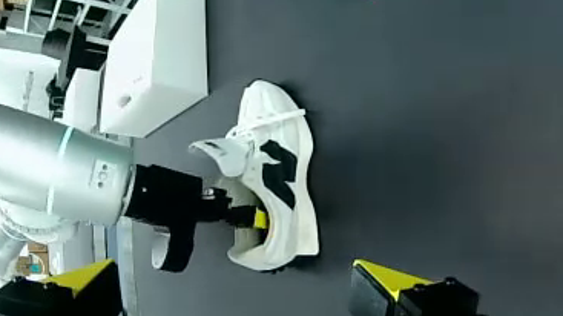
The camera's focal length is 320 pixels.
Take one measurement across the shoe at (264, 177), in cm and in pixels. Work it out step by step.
Actual span ~ 24.4 cm
Opposite edges: (240, 108), (293, 259)
Span in the image = sqrt((293 - 240)**2 + (259 - 108)**2) = 160 px
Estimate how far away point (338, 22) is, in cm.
44.4
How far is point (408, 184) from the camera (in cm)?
34.2
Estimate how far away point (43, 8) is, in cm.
403.5
